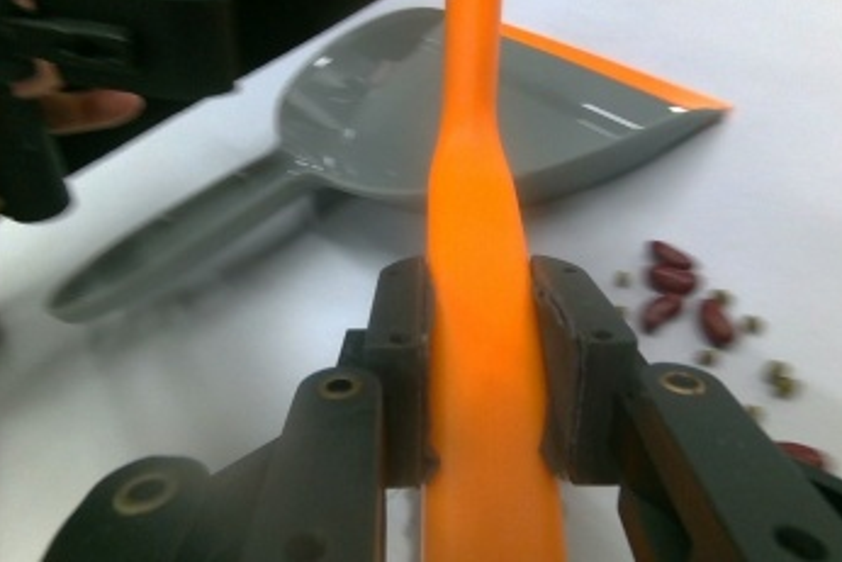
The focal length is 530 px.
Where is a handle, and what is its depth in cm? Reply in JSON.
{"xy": [195, 229], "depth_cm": 19.8}
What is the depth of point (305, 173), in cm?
20.5
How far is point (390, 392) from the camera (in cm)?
7.3
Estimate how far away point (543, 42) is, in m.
0.271
